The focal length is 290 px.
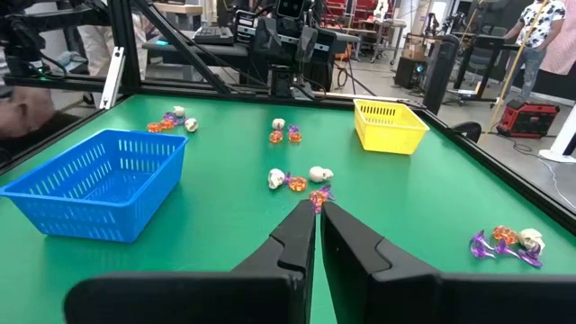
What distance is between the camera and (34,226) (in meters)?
0.291

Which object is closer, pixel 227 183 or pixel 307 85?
pixel 227 183

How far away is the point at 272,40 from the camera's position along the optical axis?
51.4cm

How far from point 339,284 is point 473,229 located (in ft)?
1.324

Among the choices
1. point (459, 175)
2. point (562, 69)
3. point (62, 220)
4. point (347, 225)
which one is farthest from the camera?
point (562, 69)

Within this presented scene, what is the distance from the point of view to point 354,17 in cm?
390.9

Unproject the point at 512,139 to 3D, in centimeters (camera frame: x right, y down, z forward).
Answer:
(219.4, -23.7, 286.2)

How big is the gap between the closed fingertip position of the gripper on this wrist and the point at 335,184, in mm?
364

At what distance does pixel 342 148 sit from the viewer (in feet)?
1.929

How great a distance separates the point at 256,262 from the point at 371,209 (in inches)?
14.94

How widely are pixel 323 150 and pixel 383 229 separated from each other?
224 millimetres

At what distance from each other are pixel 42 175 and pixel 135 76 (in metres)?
0.471

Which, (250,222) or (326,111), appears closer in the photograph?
(250,222)

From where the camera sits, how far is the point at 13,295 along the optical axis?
0.826 feet

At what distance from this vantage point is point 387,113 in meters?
0.686

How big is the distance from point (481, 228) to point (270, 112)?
1.599 ft

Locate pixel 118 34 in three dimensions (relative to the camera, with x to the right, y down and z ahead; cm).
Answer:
(-38.3, -28.6, 63.8)

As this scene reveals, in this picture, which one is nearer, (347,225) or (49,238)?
(347,225)

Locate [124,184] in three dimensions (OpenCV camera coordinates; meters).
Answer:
(-0.229, 0.028, 0.397)

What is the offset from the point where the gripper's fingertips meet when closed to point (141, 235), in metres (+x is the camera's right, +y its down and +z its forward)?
(-0.178, 0.062, 0.216)

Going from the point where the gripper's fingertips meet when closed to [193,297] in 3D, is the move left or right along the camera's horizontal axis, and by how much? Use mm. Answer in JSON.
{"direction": "left", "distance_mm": 22}

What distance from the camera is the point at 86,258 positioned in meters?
0.291

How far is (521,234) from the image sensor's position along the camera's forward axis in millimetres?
369

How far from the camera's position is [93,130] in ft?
1.770

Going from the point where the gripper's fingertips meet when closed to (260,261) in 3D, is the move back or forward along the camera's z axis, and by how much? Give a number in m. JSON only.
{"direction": "back", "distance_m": 0.046}

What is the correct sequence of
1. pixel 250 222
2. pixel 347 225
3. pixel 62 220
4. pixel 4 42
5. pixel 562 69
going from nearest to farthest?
pixel 347 225
pixel 62 220
pixel 250 222
pixel 4 42
pixel 562 69

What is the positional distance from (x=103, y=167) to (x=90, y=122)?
232 mm
